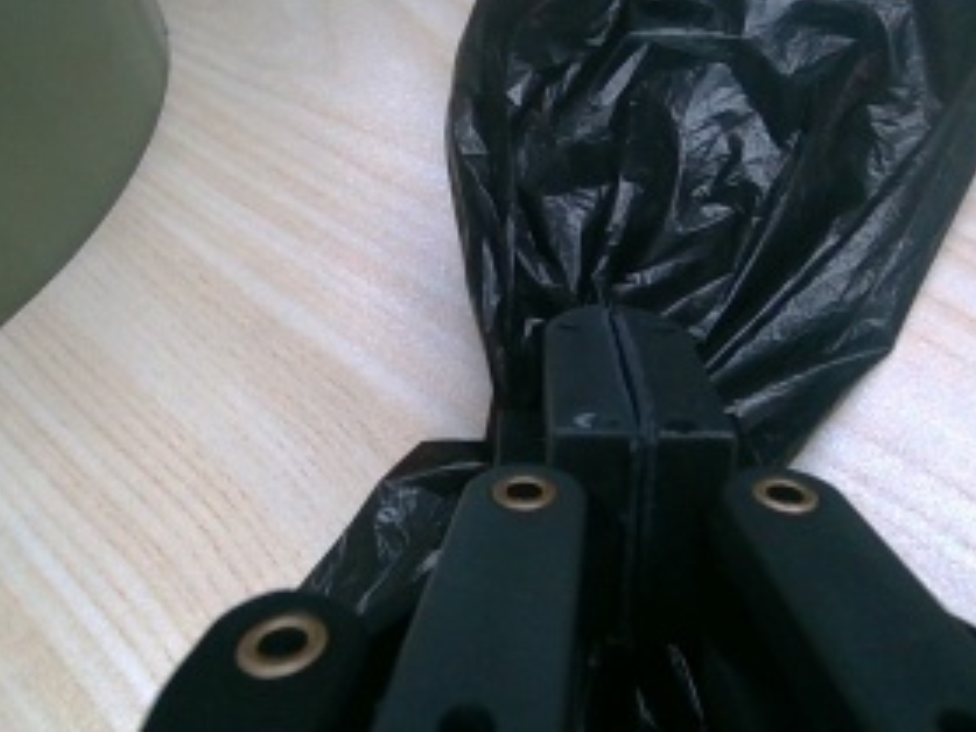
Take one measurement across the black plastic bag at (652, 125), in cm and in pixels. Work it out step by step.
Physical span ≈ 8.5 cm
Edge pixels: (456, 86), (964, 188)
Apparent span = √((964 - 456)² + (188 - 86)²) = 518 px
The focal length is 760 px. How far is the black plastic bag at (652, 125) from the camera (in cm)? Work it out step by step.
Distance from the camera = focal length × physical span / apparent span = 760 × 8.5 / 518 = 12.5 cm
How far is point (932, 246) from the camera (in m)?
0.111
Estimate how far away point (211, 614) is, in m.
0.103
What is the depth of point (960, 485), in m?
0.108
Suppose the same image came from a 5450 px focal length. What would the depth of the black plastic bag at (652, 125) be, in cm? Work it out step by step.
Distance from the camera = focal length × physical span / apparent span = 5450 × 8.5 / 518 = 89.4 cm
